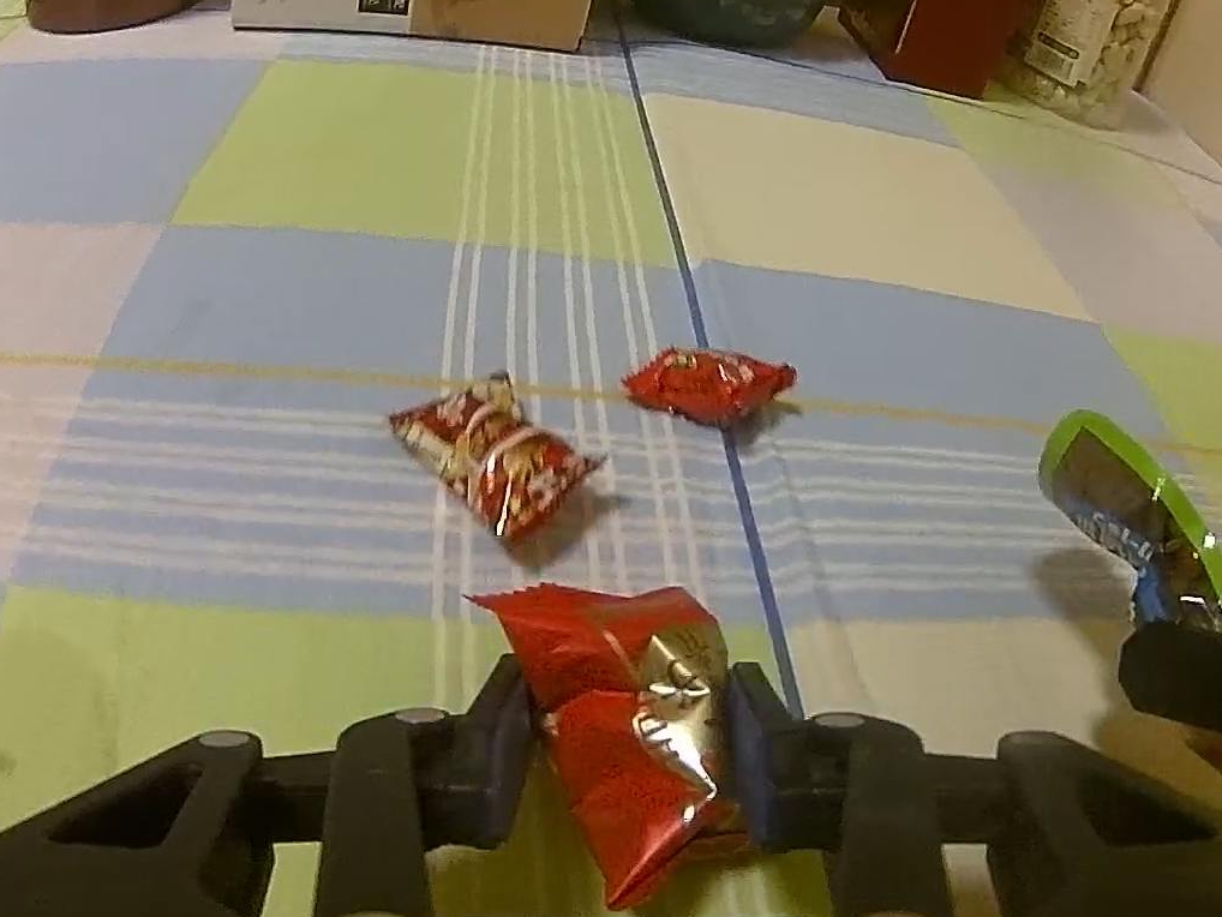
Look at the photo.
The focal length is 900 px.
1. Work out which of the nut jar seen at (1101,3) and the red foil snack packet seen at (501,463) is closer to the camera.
The red foil snack packet
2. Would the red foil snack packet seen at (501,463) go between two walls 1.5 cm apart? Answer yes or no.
No
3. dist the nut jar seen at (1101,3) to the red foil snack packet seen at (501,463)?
Roughly 19.5 in
